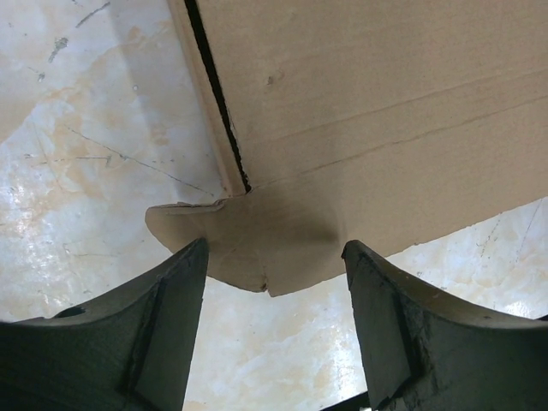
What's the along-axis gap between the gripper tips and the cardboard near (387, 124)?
1.5 inches
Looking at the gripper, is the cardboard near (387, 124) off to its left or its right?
right
